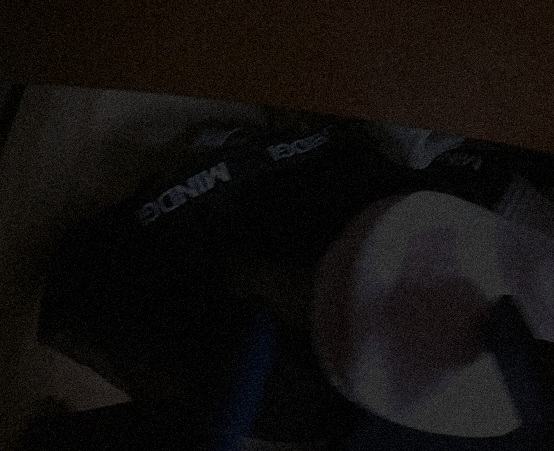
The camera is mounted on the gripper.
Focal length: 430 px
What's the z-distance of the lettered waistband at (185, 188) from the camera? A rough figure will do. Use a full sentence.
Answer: The range from the camera to the lettered waistband at (185, 188) is 13 centimetres.
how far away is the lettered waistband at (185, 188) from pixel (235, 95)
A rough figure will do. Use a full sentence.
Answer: The real-world distance between pixel (235, 95) and the lettered waistband at (185, 188) is approximately 4 centimetres.
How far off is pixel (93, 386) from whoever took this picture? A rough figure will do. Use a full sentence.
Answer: Pixel (93, 386) appears at a camera distance of 16 centimetres.
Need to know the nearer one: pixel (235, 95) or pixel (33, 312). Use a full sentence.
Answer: Comparing pixel (235, 95) with pixel (33, 312), the nearer to the camera is pixel (235, 95).
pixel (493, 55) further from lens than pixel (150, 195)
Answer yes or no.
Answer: no
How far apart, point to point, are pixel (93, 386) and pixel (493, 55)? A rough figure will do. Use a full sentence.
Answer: The distance separating pixel (93, 386) and pixel (493, 55) is roughly 18 centimetres.
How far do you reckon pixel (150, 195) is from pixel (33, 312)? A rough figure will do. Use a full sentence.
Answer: Measured point to point, pixel (150, 195) and pixel (33, 312) are 6 centimetres apart.
